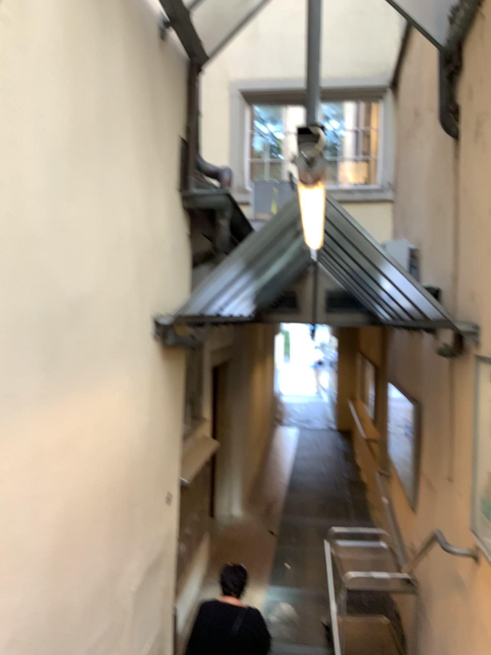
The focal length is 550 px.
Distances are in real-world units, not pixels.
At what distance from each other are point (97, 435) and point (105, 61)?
166cm

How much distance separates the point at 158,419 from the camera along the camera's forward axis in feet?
11.4

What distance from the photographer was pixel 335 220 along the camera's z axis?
344cm

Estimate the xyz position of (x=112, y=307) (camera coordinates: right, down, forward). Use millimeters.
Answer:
(-638, -88, 2619)

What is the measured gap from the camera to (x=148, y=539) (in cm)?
333

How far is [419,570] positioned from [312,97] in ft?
12.4

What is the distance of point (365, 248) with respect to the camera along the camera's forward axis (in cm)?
336

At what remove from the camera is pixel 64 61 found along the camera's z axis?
206 centimetres

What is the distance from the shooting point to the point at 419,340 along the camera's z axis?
420 centimetres

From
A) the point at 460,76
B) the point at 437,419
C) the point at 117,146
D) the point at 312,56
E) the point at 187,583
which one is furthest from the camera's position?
the point at 187,583

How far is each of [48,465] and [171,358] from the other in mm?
1696

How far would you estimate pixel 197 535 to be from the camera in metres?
4.97

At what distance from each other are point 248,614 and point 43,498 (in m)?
1.92

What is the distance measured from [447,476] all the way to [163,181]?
2.47 metres

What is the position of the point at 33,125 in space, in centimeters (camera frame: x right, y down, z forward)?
(-73, -68, 187)

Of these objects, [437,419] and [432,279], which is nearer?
[437,419]

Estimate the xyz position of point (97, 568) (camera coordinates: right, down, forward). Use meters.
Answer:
(-0.69, 1.12, 2.55)

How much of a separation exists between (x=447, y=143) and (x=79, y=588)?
3.29 m

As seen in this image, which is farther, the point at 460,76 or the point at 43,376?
the point at 460,76

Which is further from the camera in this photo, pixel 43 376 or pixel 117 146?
pixel 117 146

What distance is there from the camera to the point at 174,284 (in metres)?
3.56

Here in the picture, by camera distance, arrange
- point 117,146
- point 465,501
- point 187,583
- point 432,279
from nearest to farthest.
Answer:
point 117,146
point 465,501
point 432,279
point 187,583

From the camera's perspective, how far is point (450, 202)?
3.51 meters
